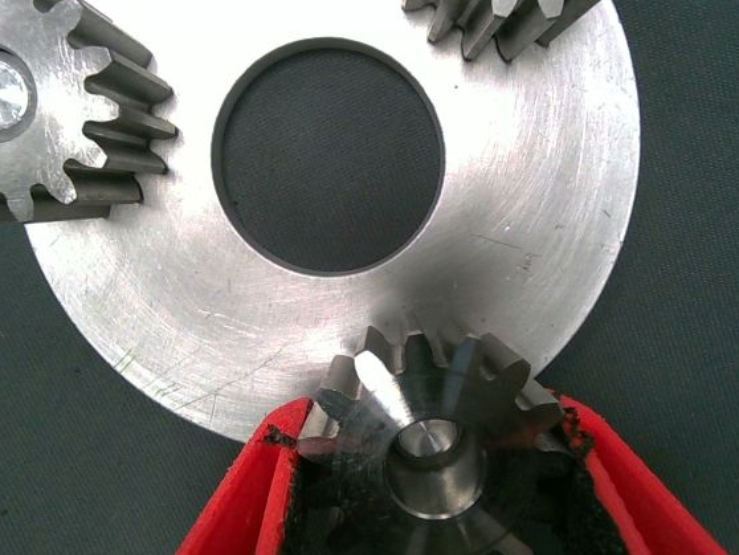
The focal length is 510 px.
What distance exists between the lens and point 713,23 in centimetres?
11.4

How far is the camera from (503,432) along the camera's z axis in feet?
0.242

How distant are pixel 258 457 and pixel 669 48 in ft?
0.406

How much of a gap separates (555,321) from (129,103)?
0.102 meters

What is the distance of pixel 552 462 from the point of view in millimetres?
77

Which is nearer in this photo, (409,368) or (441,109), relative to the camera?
(409,368)

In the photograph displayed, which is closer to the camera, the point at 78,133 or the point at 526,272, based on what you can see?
the point at 78,133

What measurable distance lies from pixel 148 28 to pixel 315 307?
0.069 metres

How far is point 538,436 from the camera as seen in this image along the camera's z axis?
0.078m

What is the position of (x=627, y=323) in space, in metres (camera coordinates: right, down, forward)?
(0.064, 0.012, 0.124)

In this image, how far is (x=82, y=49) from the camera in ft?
0.271

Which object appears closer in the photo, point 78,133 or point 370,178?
point 78,133

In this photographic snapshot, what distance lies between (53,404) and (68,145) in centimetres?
7.3

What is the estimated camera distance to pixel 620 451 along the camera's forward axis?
7.5 centimetres

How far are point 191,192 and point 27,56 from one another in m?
0.038

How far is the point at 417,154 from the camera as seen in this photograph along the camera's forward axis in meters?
0.117

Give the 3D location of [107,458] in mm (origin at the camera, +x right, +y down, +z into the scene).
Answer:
(-66, 46, 129)

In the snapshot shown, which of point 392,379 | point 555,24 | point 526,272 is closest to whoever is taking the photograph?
point 392,379

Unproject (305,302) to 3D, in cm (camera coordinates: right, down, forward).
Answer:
(-1.5, 0.6, 11.7)

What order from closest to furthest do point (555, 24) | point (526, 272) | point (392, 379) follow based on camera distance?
point (392, 379)
point (555, 24)
point (526, 272)

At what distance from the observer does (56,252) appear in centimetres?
11.4

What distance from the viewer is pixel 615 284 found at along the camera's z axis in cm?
12.3
